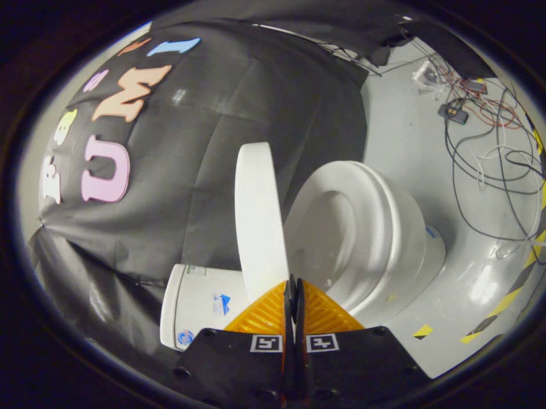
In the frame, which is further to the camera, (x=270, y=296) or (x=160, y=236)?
(x=160, y=236)

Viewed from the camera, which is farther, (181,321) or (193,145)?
(193,145)

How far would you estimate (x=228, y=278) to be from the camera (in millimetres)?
480

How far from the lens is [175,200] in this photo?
640 millimetres

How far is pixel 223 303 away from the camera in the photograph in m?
0.385

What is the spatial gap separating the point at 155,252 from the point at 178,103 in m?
0.692

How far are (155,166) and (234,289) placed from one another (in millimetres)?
566

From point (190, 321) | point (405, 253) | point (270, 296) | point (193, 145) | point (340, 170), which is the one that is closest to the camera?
point (270, 296)

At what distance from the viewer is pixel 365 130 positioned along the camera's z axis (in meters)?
0.744

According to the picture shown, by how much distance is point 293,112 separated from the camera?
649mm

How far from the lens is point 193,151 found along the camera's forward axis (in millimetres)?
613

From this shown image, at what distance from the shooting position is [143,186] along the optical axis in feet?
1.969

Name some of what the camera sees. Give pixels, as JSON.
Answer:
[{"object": "grey floor", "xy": [458, 284]}]

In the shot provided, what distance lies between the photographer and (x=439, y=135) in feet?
1.302

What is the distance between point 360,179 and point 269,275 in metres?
0.179

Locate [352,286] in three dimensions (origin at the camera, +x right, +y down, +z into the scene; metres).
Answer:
(0.092, 0.112, 0.188)

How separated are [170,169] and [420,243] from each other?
74.7cm

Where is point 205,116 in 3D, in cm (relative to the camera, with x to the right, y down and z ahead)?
(-26.2, -37.2, 58.9)
